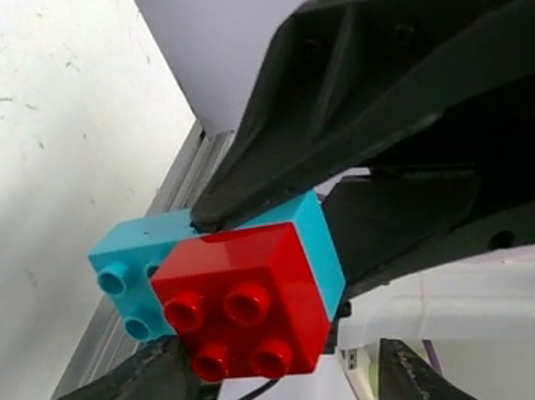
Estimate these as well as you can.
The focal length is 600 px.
Can you tell whether the small red plastic lego brick near (238, 290) is broader than 20mm?
A. Yes
B. No
=> A
Of the small teal brick near (133, 249) and the small red plastic lego brick near (238, 290), which is a longer way from the camera?
A. the small teal brick
B. the small red plastic lego brick
=> A
How far do you reckon the small teal brick near (133, 249) is from the small red plastic lego brick near (238, 290)?
A. 26mm
B. 43mm
=> B
